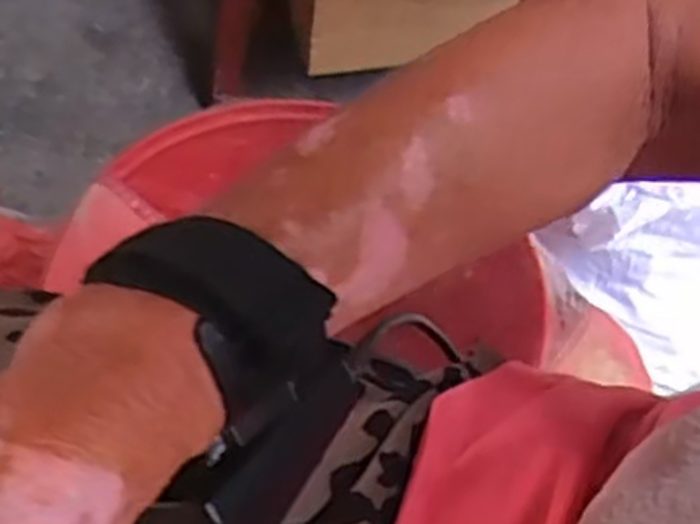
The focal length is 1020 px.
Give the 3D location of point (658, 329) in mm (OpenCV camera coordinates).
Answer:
(267, 58, 898)

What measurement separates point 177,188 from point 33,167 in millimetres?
496

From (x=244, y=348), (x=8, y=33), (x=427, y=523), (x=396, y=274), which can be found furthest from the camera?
(x=8, y=33)

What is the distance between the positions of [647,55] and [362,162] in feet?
0.334

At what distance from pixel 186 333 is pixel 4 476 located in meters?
0.053

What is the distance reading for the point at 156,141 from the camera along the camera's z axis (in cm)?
65.2

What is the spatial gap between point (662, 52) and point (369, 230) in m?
0.113

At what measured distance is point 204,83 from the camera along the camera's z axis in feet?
3.913

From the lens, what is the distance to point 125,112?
1.119m

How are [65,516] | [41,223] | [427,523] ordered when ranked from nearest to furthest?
[65,516]
[427,523]
[41,223]

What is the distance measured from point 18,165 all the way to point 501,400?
0.783 m

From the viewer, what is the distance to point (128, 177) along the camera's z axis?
634 millimetres

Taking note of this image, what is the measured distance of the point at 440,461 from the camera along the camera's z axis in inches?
15.55

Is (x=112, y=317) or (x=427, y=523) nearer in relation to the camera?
(x=112, y=317)

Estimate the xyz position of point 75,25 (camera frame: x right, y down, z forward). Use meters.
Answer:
(-0.328, -0.283, 1.197)

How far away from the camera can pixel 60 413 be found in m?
0.224

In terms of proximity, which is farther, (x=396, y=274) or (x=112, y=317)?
(x=396, y=274)

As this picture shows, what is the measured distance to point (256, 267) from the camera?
0.828 ft

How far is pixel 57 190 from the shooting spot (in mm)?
1071

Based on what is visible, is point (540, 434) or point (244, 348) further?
point (540, 434)

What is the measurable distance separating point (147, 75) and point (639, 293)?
59.6cm

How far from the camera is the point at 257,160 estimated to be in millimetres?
664

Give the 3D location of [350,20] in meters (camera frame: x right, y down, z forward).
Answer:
(0.000, -0.224, 0.938)
